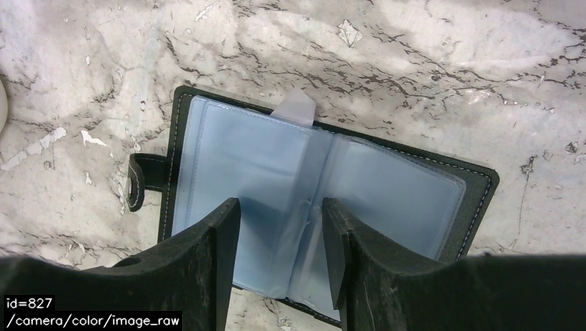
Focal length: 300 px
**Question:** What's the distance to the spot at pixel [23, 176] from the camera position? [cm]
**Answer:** 19.4 cm, roughly.

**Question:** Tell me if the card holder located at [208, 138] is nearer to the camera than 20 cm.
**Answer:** yep

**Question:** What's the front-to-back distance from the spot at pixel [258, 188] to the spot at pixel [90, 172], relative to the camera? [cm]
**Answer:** Close to 3.4 cm.

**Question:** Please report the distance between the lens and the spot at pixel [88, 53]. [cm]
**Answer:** I'd estimate 16.4 cm.

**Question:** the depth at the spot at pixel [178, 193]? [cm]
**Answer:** Somewhere near 16.2 cm.

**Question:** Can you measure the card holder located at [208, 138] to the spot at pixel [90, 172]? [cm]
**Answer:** I'd say 9.1 cm.

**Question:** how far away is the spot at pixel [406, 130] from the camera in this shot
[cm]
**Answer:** Around 13.8 cm.

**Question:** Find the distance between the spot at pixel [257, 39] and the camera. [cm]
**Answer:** The spot at pixel [257, 39] sits about 14.3 cm away.

